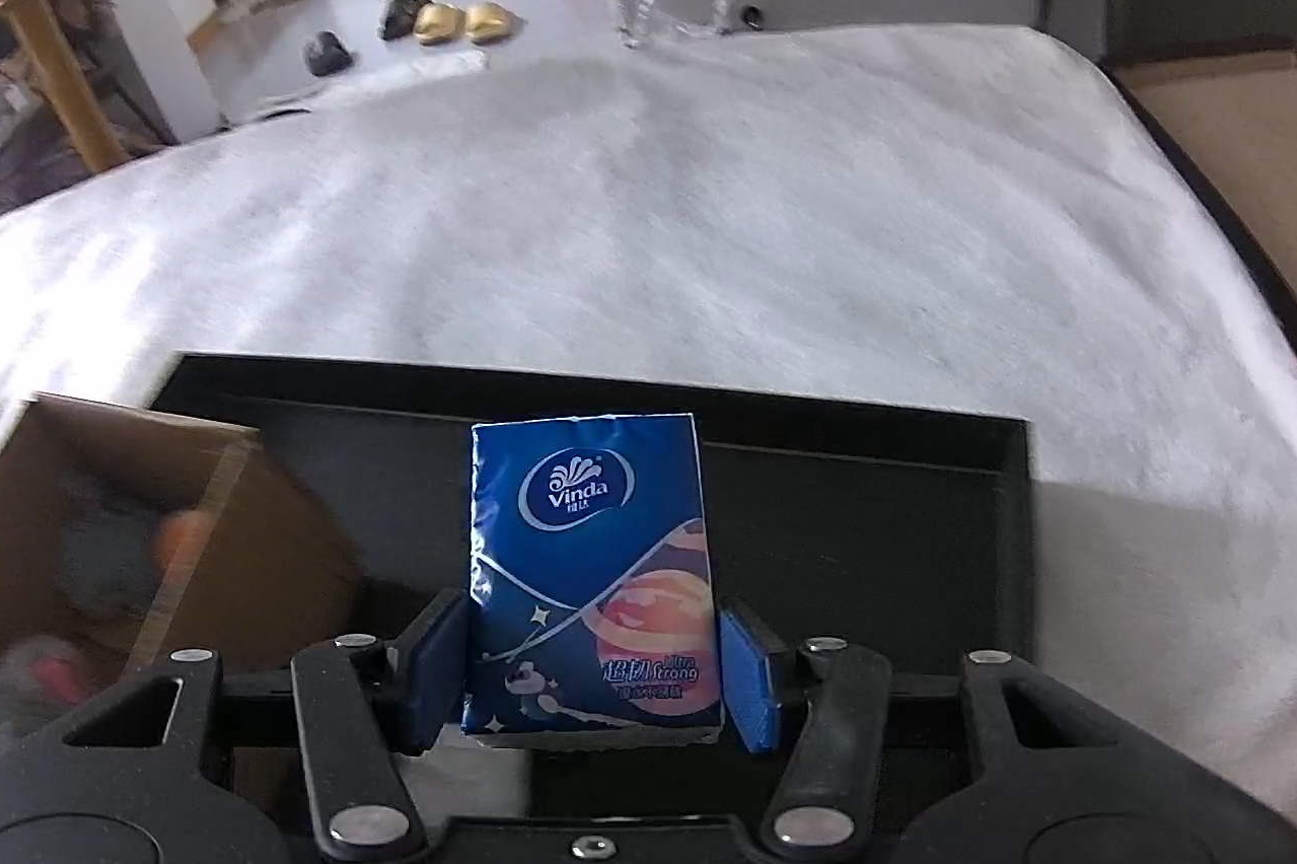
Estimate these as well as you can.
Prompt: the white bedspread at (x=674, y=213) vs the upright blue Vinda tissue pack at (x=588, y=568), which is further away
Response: The farther one is the white bedspread.

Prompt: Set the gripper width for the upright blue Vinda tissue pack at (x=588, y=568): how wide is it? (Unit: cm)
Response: 4.5 cm wide.

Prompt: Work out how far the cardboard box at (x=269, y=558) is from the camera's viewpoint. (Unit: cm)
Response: That's 21.6 cm.

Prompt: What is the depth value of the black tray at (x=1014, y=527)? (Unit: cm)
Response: Roughly 22.1 cm from the viewpoint.

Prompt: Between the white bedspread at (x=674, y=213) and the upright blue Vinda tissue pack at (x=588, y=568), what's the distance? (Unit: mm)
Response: approx 302 mm

